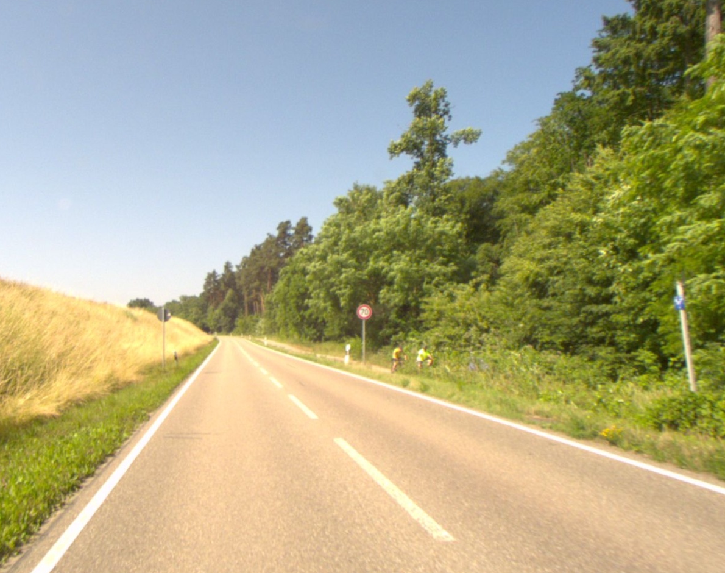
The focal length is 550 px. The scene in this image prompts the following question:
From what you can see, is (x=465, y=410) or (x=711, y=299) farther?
(x=465, y=410)

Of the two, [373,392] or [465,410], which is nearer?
[465,410]

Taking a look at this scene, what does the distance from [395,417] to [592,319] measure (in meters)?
16.1

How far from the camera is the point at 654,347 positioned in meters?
21.6

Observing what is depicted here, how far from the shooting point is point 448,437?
875 centimetres

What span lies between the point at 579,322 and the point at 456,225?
19303 millimetres

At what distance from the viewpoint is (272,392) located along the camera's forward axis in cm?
1516

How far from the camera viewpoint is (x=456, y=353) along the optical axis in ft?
103

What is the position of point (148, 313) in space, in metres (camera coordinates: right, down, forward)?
(-23.49, 2.78, 57.21)

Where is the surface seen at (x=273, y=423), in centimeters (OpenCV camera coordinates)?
(-165, 252, 991)

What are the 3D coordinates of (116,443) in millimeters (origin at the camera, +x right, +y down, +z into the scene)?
(-3746, 2383, 7715)

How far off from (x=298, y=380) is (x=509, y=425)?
9.87 metres

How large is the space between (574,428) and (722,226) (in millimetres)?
4910

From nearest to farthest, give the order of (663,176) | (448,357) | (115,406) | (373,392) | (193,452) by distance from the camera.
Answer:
(193,452), (115,406), (663,176), (373,392), (448,357)

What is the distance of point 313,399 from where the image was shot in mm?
13324

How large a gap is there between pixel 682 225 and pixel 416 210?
34.0 metres

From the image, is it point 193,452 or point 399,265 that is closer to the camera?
point 193,452

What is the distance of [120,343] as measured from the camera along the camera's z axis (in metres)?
23.9

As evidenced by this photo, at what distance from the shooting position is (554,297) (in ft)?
101

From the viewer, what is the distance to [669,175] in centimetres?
1197

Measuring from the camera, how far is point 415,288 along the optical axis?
40930 millimetres

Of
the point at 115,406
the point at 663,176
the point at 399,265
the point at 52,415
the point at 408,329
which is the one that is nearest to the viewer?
the point at 52,415

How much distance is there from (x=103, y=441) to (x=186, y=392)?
27.0 feet
